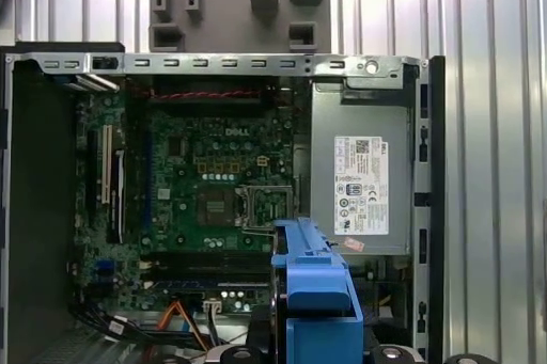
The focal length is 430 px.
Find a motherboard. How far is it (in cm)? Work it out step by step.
Pixel: (183, 192)
Edge pixels: (74, 199), (295, 206)
Apparent size = sqrt((295 - 74)^2 + (206 - 199)^2) = 221 px
Real size ≈ 24.6 cm
Distance from the camera = focal length * real size / apparent size = 430 * 24.6 / 221 = 47.9 cm
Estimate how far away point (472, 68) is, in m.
0.500
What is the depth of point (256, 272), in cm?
46.7
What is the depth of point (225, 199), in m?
0.470
